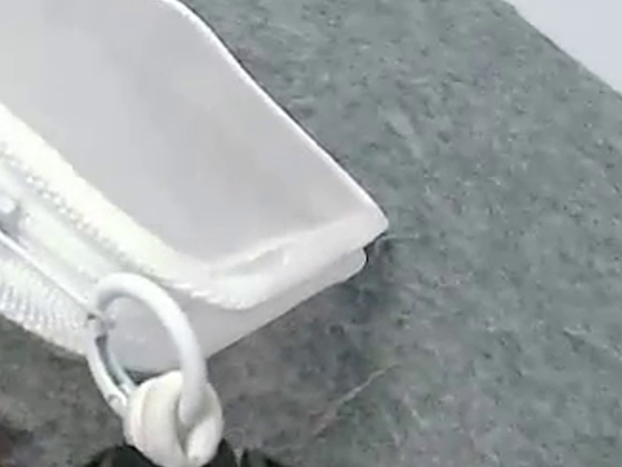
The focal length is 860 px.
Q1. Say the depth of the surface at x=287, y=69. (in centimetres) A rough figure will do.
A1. 41 centimeters.

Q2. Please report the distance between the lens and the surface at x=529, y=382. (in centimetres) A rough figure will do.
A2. 30 centimeters.

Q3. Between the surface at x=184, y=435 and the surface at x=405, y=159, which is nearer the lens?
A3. The surface at x=184, y=435.

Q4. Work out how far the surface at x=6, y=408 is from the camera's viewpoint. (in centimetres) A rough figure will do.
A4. 23 centimeters.

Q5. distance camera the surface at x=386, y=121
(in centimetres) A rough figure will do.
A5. 40 centimeters.

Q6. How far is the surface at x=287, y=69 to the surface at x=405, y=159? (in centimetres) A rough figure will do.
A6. 7 centimeters.

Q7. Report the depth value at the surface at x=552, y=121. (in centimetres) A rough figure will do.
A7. 43 centimeters.

